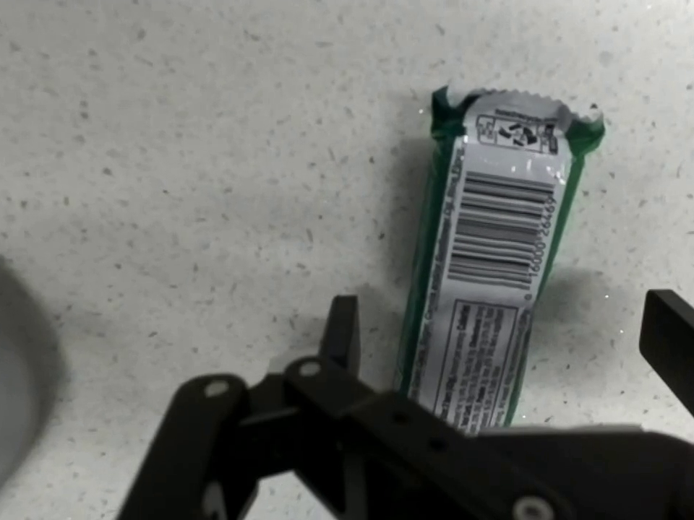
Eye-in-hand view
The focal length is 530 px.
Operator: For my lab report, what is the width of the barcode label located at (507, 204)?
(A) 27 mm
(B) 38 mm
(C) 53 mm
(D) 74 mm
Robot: A
